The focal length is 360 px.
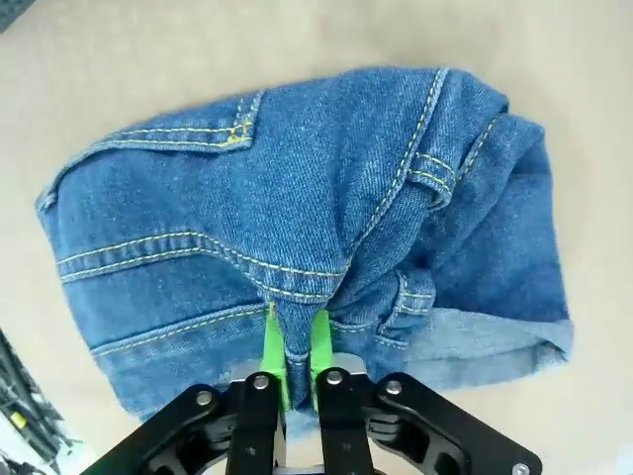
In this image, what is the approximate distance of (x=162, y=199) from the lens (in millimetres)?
130

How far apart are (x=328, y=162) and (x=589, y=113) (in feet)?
0.449

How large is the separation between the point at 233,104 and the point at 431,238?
0.092 metres

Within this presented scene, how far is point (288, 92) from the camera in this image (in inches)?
4.88

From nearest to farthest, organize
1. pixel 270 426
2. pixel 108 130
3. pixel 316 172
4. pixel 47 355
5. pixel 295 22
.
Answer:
pixel 270 426 < pixel 316 172 < pixel 295 22 < pixel 108 130 < pixel 47 355

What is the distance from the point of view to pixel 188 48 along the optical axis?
148mm

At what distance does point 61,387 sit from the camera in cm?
28.1

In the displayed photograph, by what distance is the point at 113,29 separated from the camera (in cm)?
14.6

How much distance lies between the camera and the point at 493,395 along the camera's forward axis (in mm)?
206

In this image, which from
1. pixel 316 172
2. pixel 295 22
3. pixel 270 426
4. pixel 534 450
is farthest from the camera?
pixel 534 450

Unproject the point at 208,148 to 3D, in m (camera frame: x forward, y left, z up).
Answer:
(0.123, 0.039, 0.035)

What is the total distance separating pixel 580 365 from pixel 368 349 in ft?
0.547

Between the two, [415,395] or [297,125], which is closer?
[415,395]

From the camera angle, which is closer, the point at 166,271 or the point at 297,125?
the point at 297,125

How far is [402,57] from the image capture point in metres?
0.139

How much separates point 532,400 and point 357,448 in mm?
201

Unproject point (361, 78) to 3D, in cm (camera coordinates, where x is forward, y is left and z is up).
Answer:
(11.7, -1.6, 5.9)

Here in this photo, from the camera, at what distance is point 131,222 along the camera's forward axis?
134mm

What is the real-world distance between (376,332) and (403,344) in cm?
1.4

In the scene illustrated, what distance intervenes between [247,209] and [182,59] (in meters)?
0.094

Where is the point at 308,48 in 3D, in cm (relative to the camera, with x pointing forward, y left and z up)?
(14.3, 0.4, 8.7)

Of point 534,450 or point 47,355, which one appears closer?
point 534,450

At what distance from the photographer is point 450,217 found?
130 mm
